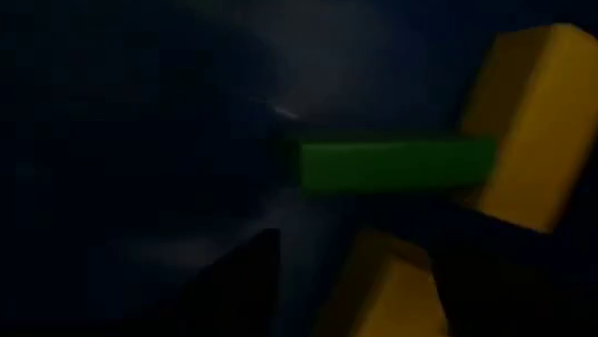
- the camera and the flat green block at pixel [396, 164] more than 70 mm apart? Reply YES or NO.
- YES
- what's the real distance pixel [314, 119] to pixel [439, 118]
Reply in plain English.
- approx 44 mm
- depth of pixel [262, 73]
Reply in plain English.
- That's 112 mm.
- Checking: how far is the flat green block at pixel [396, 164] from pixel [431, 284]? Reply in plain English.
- Looks like 39 mm.
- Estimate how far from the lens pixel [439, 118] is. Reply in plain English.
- Approximately 122 mm.
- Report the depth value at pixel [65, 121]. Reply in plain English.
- 106 mm from the camera.
